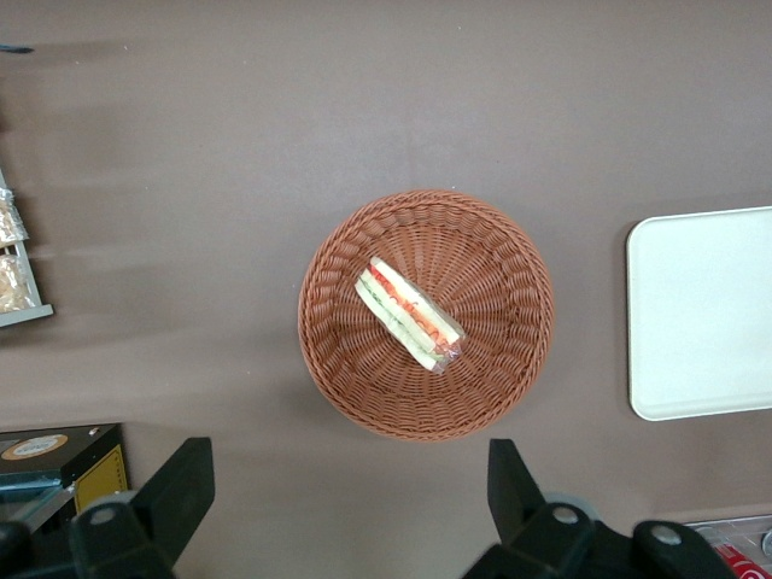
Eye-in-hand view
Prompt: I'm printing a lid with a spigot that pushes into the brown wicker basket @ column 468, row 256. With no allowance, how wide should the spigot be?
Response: 27.4 centimeters

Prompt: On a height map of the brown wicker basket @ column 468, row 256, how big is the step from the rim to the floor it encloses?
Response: 4.5 centimeters

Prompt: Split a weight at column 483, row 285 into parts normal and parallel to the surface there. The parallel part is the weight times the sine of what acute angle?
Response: 1 degree

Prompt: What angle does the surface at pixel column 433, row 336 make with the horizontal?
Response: 39 degrees

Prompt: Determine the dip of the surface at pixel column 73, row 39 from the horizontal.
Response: 0 degrees

